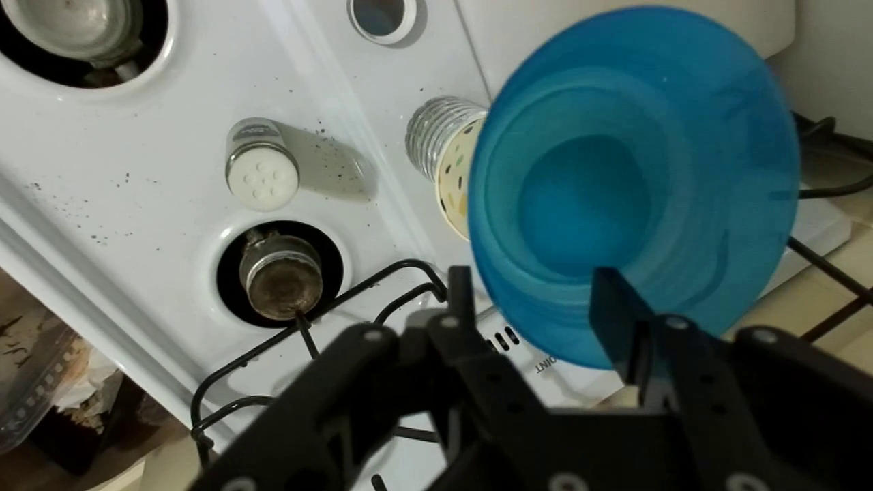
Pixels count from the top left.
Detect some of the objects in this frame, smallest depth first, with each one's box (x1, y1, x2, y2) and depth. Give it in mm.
1. salt shaker: [226, 117, 299, 212]; 291 mm
2. clear jar: [405, 96, 487, 182]; 335 mm
3. white stove: [0, 0, 793, 490]; 354 mm
4. black metal stove grate: [191, 115, 873, 491]; 432 mm
5. clear plastic container: [0, 271, 87, 454]; 533 mm

